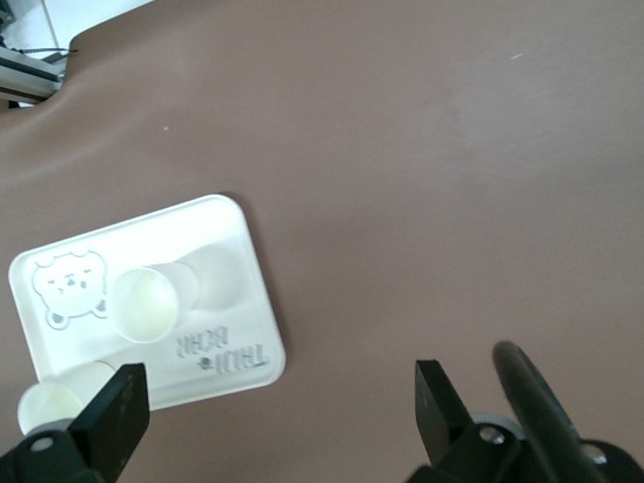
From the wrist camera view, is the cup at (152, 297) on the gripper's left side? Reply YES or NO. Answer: YES.
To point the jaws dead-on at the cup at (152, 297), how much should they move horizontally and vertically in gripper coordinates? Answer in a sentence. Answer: The sideways and vertical offset from the gripper's axis to the cup at (152, 297) is 14.4 cm to the left and 6.7 cm down.
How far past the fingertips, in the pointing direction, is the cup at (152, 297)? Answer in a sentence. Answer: The axial distance from the jaws to the cup at (152, 297) is 28.2 cm.
